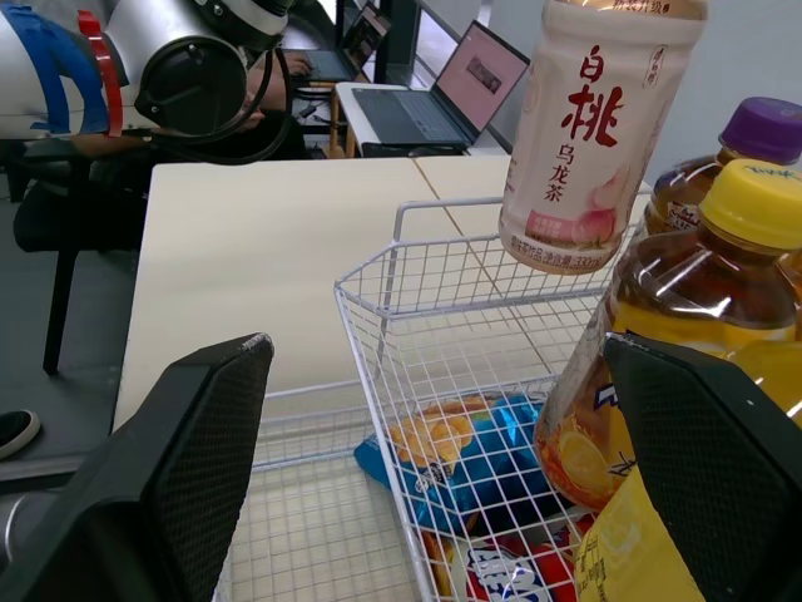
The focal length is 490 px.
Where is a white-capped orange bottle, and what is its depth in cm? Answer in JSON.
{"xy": [610, 59], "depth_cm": 17.4}
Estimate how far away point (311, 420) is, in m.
0.41
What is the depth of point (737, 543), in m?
0.06
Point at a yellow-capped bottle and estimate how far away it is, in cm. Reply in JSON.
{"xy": [708, 289], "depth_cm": 15.5}
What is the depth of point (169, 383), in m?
0.07
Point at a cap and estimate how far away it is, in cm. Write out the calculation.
Position in the image: (753, 201)
Edges: (747, 240), (766, 163)
Size in the image = sqrt((766 - 747)^2 + (240 - 163)^2) = 79 px
Actual size: about 2.4 cm
Distance from the camera = focal length * actual size / size in the image = 490 * 2.4 / 79 = 14.9 cm
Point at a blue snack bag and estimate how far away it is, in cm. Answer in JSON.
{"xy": [464, 457], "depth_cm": 28.7}
